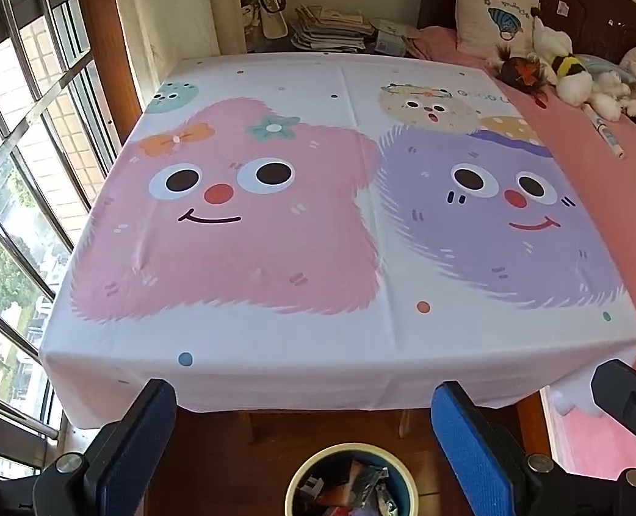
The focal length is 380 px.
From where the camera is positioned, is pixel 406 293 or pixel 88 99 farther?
pixel 88 99

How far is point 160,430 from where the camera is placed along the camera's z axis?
0.094 m

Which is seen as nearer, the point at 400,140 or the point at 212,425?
the point at 400,140

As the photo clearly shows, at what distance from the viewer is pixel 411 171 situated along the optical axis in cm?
46.3

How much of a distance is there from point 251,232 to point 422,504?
2.657 feet

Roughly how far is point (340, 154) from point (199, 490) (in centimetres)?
81.8

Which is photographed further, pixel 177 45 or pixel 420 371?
pixel 177 45

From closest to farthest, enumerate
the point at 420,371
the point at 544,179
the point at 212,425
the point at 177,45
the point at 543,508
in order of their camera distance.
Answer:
the point at 543,508 < the point at 420,371 < the point at 544,179 < the point at 177,45 < the point at 212,425

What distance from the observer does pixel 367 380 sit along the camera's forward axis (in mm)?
320

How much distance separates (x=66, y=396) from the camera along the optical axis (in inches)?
13.45

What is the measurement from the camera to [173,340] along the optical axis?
0.310 metres

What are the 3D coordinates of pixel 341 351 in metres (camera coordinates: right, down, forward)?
(0.020, 0.079, 0.310)

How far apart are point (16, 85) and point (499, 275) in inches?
30.64

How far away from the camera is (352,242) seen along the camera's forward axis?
38.5cm

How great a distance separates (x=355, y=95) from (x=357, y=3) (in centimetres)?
107.9

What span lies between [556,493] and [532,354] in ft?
0.996

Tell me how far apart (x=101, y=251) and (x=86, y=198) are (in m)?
0.476

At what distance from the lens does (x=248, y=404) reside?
35.3 cm

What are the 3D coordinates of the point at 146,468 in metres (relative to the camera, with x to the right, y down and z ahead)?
(-0.045, 0.055, 0.081)

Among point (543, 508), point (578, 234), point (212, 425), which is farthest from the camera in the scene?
point (212, 425)

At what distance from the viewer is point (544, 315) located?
0.338 metres

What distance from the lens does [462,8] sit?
1.110m

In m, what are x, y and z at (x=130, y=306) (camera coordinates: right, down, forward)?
(-0.181, 0.045, 0.329)
